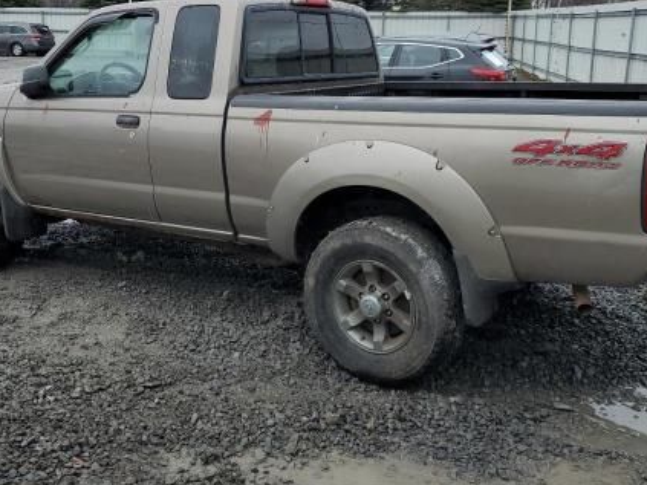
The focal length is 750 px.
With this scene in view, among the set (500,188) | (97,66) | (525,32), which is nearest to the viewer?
(500,188)

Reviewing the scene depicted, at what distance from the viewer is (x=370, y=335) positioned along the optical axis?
396 centimetres

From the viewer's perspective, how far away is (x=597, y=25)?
17.4 meters

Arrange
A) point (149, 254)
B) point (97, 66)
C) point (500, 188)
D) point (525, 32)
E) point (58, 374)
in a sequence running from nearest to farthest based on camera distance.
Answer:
point (500, 188) < point (58, 374) < point (97, 66) < point (149, 254) < point (525, 32)

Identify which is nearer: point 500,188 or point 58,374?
point 500,188

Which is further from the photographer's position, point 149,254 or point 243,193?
point 149,254

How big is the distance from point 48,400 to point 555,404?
100.0 inches

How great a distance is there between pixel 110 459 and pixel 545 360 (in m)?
2.38

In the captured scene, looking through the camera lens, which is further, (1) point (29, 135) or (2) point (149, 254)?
(2) point (149, 254)

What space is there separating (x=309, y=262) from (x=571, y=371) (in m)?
1.55

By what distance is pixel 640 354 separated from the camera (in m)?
4.34

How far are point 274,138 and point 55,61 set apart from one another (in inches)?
77.5

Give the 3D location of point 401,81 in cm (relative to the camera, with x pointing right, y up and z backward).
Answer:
(61, 125, -574)

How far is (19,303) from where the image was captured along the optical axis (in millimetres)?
5140

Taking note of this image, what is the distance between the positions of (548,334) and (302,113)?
2033 mm

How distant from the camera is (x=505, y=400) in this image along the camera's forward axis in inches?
151

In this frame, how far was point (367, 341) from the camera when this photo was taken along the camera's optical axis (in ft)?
12.9

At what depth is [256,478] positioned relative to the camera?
3193 mm

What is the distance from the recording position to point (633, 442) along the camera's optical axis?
346cm

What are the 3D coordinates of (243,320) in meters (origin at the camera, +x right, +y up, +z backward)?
(-0.50, -0.49, -4.80)

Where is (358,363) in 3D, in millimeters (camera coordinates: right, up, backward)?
(183, -623, -3917)

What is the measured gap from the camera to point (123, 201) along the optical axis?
4788mm

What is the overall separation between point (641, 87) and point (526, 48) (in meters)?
22.7
